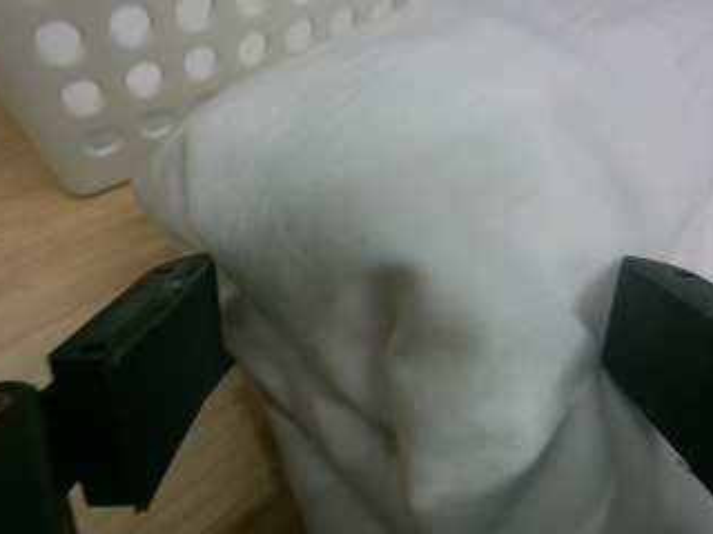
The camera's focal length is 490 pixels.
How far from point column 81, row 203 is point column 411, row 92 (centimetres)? 10.7 centimeters
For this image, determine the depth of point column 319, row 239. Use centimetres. 8.6 centimeters
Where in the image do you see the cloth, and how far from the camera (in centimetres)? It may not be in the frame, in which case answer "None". column 399, row 277, 8.2 centimeters
